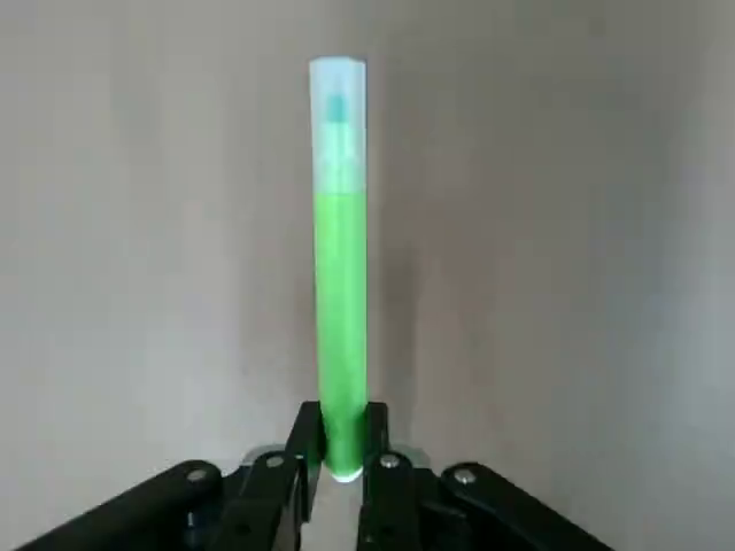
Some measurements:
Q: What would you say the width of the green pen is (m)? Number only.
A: 0.015
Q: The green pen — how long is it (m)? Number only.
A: 0.126
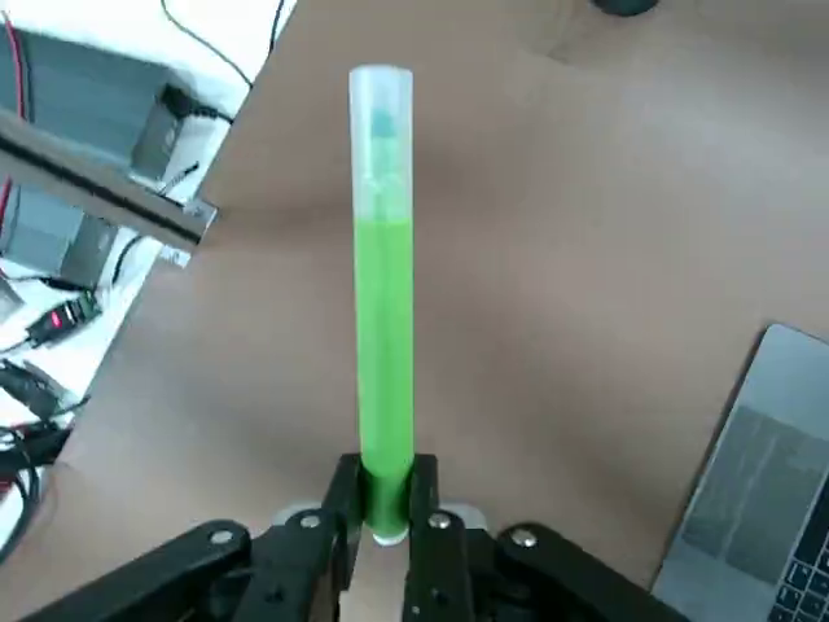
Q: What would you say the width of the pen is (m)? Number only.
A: 0.015
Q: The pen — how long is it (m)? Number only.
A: 0.127
